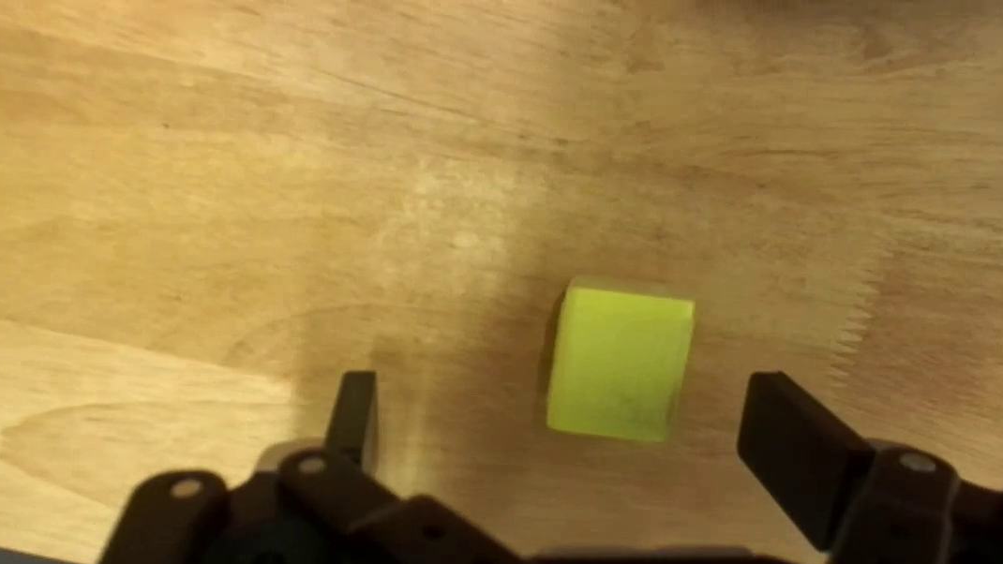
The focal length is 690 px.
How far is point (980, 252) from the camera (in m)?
0.172
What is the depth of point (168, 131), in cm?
17.8
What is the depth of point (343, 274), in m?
0.183
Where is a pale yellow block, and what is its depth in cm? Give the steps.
Pixel: (620, 365)
Opposite edges: (606, 437), (631, 285)
Size in pixels = sqrt((631 - 606)**2 + (437 - 285)**2) = 154 px
Real size ~ 3.5 cm
Depth = focal length * real size / size in pixels = 690 * 3.5 / 154 = 15.7 cm
